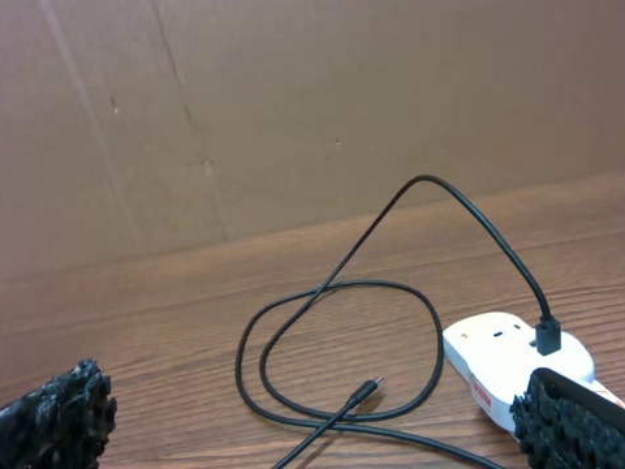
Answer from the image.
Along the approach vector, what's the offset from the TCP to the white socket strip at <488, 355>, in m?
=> Around 0.142m
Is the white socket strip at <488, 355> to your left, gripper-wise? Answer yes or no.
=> No
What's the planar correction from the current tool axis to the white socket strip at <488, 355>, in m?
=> Right 0.106m / down 0.112m
